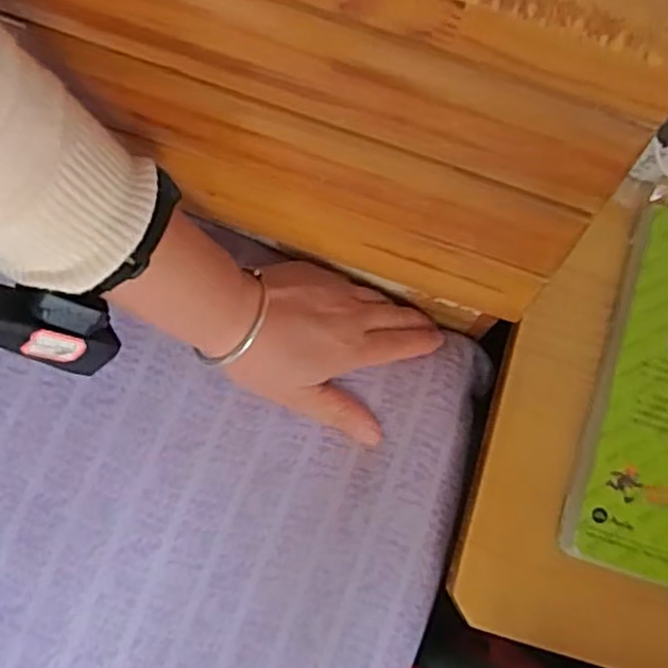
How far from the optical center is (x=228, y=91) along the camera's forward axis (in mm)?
321

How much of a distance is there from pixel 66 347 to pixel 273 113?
152mm

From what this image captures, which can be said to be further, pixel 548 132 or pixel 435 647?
pixel 435 647

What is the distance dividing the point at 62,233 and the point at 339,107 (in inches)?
5.12

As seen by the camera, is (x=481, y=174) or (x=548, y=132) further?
(x=481, y=174)

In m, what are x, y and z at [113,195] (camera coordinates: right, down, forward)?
(-0.097, -0.061, 0.318)

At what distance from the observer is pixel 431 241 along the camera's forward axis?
0.364 metres

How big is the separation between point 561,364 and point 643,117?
0.656 feet

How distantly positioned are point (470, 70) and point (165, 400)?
0.856 ft

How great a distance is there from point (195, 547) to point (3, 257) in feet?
0.638

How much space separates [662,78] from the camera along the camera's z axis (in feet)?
0.809

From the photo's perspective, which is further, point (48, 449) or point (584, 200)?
point (48, 449)

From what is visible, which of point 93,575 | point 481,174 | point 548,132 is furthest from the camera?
point 93,575

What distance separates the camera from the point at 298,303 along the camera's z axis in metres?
0.413

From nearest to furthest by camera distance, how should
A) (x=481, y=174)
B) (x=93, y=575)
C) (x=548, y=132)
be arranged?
1. (x=548, y=132)
2. (x=481, y=174)
3. (x=93, y=575)

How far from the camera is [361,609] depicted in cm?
40.5

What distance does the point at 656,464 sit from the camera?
16.14 inches

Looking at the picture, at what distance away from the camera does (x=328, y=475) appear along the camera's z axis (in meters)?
0.429

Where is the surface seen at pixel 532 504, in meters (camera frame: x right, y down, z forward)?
(0.117, 0.101, 0.409)

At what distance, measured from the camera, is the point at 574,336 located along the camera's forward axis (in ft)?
1.436

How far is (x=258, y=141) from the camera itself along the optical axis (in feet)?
1.120

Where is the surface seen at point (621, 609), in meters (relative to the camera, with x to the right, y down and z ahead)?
(0.169, 0.161, 0.403)

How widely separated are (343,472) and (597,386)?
0.536 ft
